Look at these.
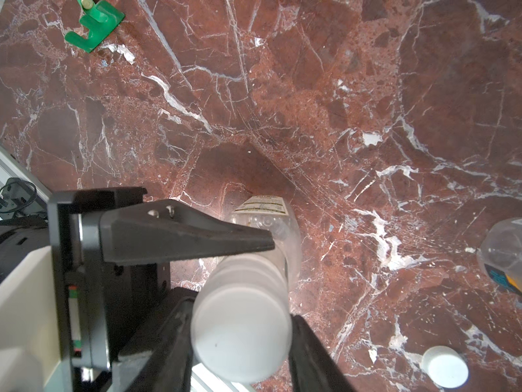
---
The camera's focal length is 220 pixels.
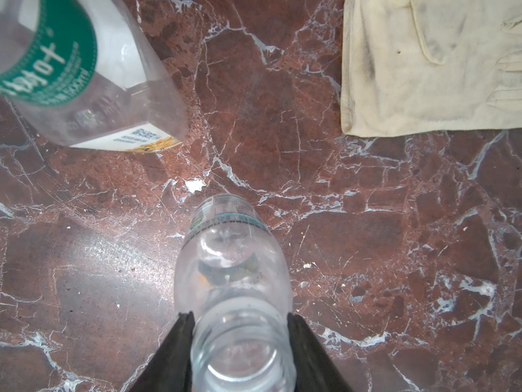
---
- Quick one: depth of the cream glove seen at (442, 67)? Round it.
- 25 cm.
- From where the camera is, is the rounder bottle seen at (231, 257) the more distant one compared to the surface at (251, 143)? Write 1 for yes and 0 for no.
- 0
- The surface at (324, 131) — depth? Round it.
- 25 cm.
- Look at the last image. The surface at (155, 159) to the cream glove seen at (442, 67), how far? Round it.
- 31 cm.
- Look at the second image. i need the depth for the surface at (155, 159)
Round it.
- 22 cm.
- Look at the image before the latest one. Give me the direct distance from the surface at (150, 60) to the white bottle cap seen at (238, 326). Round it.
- 33 cm.
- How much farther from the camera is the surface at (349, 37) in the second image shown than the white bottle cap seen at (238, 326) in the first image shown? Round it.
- 15 cm.
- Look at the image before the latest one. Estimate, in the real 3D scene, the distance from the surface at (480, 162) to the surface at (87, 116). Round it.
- 50 cm.
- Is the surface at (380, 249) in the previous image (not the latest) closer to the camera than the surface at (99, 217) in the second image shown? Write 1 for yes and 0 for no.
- 0
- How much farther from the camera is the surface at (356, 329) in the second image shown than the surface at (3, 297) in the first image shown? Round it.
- 22 cm.
